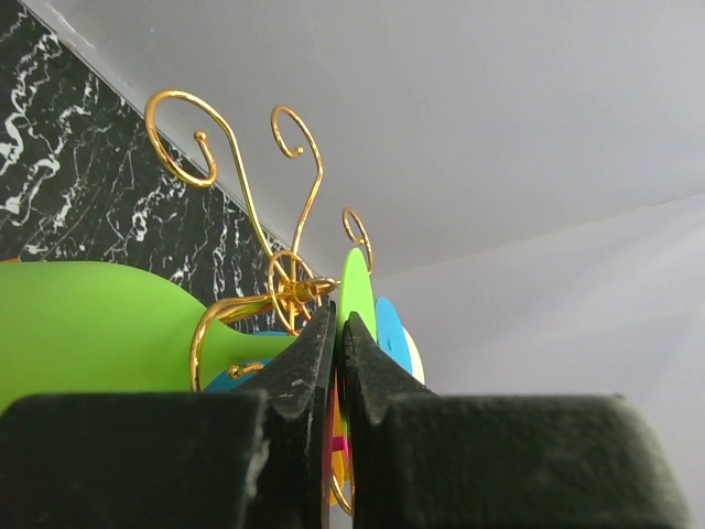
Q: What distance separates the surface at (572, 78) from the camera? A rough figure will do.
A: About 65 centimetres
Q: Which object lies further away from the lens, the surface at (546, 227) or the surface at (186, 366)?
A: The surface at (546, 227)
Q: the surface at (654, 46) further than 90 centimetres from cam
Return a boolean.
A: False
Q: Which of the surface at (198, 435) and the surface at (555, 98) is at the greater distance from the camera?
A: The surface at (555, 98)
Q: Estimate the camera's range to the surface at (531, 317). A rough figure will do.
A: About 85 centimetres
Q: Length of the straight line joining the surface at (654, 46) and the surface at (555, 98)? A rough figure will do.
A: About 14 centimetres
Q: Length of the straight line joining the surface at (186, 366) and the surface at (531, 317)? A rough figure will do.
A: About 81 centimetres
